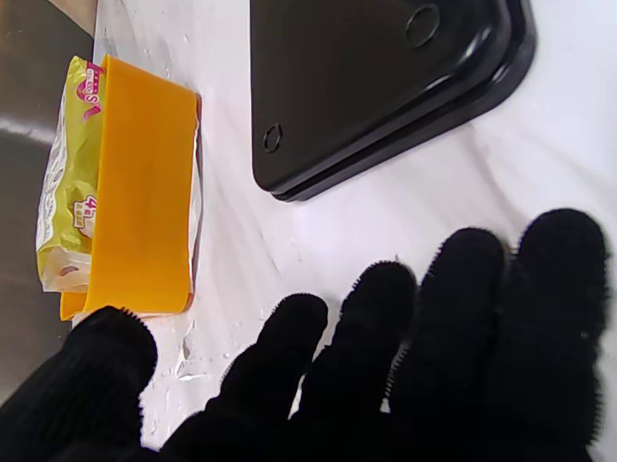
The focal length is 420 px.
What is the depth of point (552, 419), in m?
0.077
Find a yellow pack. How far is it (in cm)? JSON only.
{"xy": [66, 183], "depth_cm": 25.0}
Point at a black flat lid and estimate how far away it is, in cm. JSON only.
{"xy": [380, 76], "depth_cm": 13.1}
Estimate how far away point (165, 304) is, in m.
0.262
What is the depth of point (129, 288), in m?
0.247
